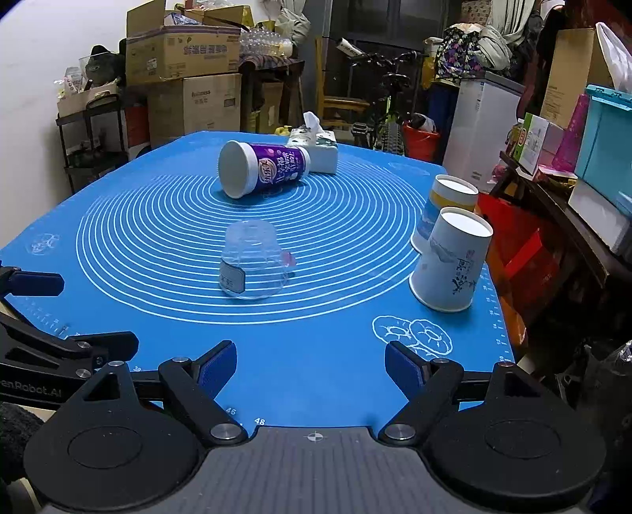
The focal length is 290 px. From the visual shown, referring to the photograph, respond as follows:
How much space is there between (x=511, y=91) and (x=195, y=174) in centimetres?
142.0

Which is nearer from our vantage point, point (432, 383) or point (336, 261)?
point (432, 383)

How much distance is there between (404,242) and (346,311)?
0.140 m

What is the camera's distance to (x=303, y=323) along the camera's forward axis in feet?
0.741

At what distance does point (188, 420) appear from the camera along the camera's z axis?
61mm

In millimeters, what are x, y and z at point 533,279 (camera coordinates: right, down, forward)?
(607, 8, 661)

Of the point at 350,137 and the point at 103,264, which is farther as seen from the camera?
the point at 350,137

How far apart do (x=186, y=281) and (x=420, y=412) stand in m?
0.237

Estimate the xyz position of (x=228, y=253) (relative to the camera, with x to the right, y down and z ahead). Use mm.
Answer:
(-70, -19, 228)

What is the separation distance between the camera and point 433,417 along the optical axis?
62 mm

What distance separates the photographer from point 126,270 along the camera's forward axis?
25.2cm

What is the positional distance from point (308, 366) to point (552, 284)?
68.7 cm

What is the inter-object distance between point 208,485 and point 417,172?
0.616 meters

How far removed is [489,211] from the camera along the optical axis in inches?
37.90

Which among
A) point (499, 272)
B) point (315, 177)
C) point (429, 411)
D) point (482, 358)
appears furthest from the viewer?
point (499, 272)

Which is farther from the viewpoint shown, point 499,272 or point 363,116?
point 363,116

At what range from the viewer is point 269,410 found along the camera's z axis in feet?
0.549

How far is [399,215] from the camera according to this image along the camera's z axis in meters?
0.389

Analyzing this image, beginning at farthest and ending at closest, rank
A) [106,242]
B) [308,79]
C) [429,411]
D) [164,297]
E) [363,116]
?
[308,79] → [363,116] → [106,242] → [164,297] → [429,411]

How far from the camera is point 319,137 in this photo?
0.476 m

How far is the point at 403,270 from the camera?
291 millimetres

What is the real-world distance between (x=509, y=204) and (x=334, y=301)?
1138 mm

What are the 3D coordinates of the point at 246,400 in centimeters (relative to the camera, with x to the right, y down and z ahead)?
(-4.4, 7.8, 17.1)
